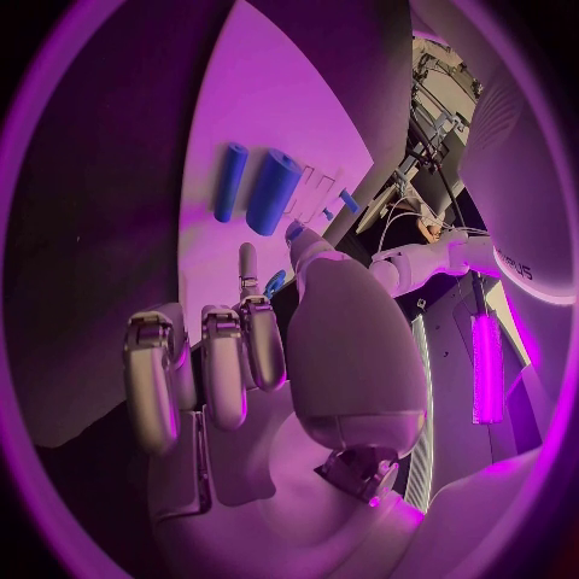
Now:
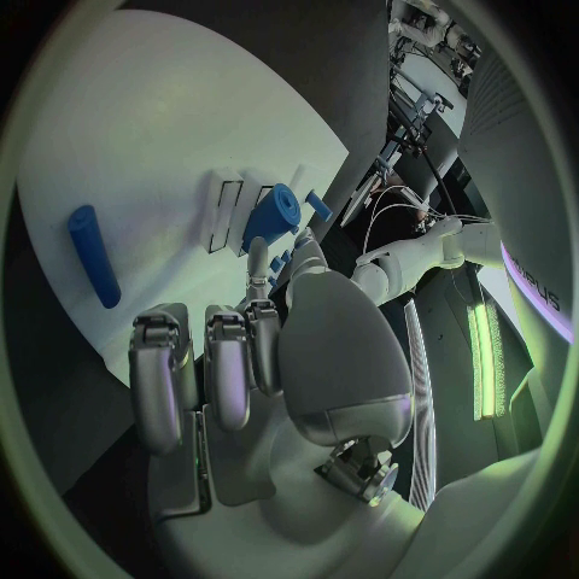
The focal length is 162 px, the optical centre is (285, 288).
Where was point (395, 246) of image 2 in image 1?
[406, 248]
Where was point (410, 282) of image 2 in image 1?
[418, 281]
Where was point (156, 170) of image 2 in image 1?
[273, 144]
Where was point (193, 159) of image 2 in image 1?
[291, 146]
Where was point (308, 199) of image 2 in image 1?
[341, 195]
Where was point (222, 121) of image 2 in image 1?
[310, 128]
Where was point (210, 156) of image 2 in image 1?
[299, 147]
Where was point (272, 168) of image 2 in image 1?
[325, 165]
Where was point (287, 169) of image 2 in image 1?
[333, 168]
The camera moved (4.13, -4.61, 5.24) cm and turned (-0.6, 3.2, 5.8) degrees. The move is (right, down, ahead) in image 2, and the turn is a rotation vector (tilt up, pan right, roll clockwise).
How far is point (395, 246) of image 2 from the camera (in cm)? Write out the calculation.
In image 1: (406, 248)
Lens distortion: too large to triangulate
Depth by eye ≈ 34.1 cm
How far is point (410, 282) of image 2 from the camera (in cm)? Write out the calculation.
In image 1: (418, 281)
Lens distortion: too large to triangulate
Depth by eye ≈ 32.8 cm
